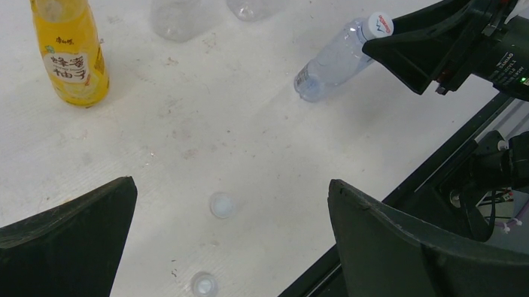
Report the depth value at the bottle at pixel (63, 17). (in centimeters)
Approximately 25.9 centimeters.

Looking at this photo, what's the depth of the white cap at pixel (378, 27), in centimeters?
I'd estimate 35.3 centimeters.

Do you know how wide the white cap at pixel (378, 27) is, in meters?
My estimate is 0.032 meters.

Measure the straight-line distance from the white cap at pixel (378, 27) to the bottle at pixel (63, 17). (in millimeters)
It's about 307 millimeters.

